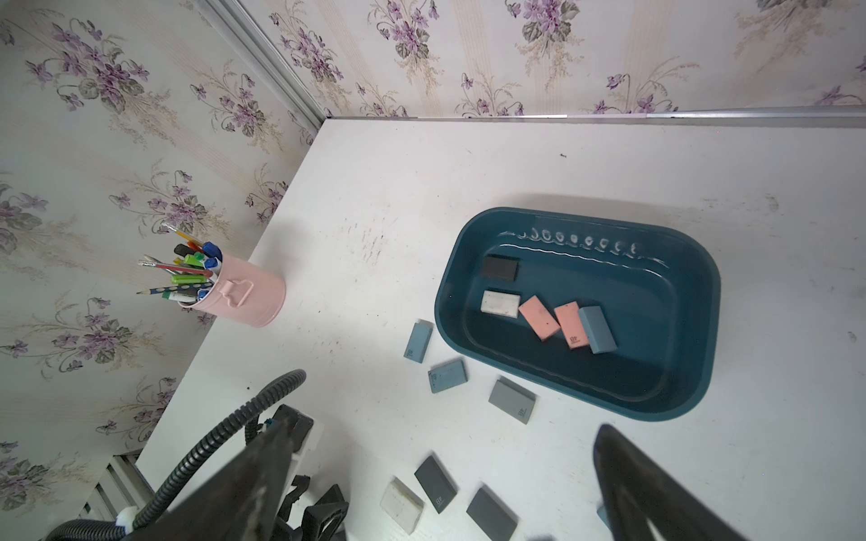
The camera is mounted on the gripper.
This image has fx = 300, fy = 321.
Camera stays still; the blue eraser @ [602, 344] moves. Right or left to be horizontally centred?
left

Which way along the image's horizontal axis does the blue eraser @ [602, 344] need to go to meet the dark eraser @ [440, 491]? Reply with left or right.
left

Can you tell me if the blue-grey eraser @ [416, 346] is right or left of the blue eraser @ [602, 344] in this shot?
left

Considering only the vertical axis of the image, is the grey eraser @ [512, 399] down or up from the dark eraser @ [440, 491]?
up

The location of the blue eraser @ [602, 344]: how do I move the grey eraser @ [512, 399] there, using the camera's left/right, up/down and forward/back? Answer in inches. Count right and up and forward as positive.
[3.4, 2.4, -0.8]

